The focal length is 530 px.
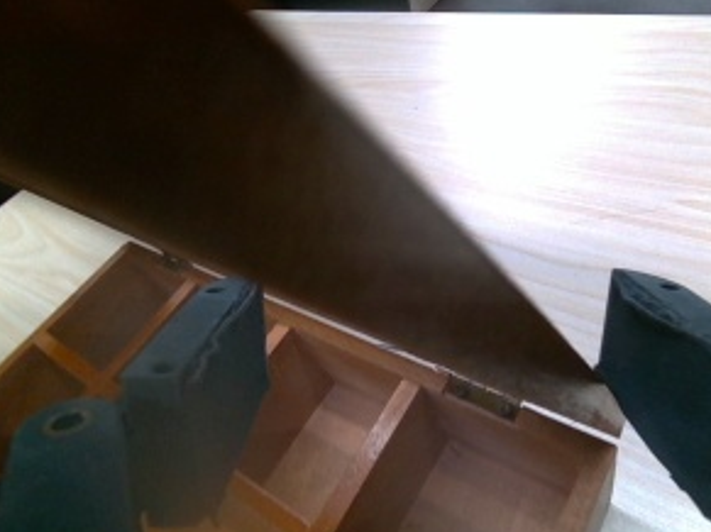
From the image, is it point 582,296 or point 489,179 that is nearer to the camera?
point 582,296

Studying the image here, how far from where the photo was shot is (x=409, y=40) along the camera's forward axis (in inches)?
17.77

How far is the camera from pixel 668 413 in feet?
0.26

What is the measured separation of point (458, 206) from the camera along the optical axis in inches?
11.99

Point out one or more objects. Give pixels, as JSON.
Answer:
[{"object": "small metal hinge", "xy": [482, 396]}]

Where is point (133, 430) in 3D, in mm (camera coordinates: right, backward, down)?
(-28, -68, 21)

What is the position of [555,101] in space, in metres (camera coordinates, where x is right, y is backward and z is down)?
(0.130, -0.337, -0.107)

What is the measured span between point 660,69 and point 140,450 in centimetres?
36.8

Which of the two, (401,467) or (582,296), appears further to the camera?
(582,296)

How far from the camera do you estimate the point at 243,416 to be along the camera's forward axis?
3.28 inches

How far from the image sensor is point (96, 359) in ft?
0.92

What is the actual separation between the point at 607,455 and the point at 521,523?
0.189ft

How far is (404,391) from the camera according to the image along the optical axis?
0.18 metres

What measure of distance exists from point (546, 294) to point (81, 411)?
22.0cm

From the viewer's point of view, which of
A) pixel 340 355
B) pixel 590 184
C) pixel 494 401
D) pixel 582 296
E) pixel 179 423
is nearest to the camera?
pixel 179 423

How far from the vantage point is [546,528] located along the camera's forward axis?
18.3cm

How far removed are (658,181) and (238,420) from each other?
0.27 m

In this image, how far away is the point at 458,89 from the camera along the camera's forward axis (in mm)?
382
